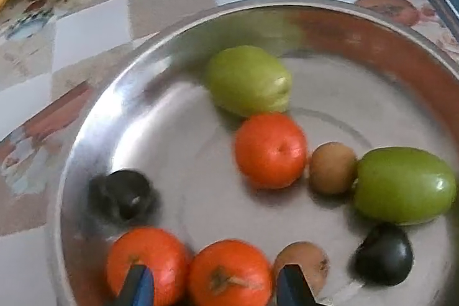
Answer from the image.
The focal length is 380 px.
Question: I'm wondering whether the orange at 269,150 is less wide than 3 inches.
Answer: Yes.

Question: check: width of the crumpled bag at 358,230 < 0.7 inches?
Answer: No crumpled bag visible.

